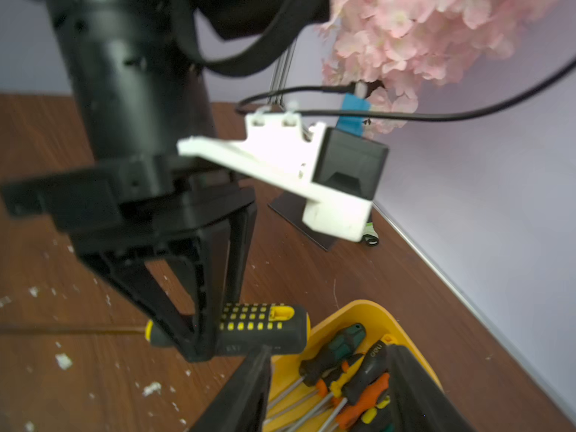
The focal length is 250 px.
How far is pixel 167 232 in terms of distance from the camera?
0.110m

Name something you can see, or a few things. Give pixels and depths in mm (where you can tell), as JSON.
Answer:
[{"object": "dark base plate", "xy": [298, 222]}, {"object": "held handle", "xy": [260, 326], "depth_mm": 149}]

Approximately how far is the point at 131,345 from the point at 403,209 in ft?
1.776

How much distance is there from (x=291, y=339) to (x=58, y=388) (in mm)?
260

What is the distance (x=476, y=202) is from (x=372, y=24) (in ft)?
1.220

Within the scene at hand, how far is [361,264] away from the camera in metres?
0.490

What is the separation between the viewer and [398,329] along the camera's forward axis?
1.044 feet

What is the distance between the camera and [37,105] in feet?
1.731

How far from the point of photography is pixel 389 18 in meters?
0.244

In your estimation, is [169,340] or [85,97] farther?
[169,340]

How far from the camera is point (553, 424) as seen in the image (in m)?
0.358

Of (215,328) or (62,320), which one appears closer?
(215,328)

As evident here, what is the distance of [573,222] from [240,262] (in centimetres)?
51.9

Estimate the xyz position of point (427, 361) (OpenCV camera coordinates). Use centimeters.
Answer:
(23.0, 22.2, 38.1)

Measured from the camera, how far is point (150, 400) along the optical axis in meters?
0.271

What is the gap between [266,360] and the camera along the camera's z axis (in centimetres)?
9.5

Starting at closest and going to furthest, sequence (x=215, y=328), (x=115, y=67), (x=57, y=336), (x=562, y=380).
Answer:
(x=115, y=67), (x=215, y=328), (x=57, y=336), (x=562, y=380)

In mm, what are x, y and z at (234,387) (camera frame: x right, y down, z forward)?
(-15, 48, 77)
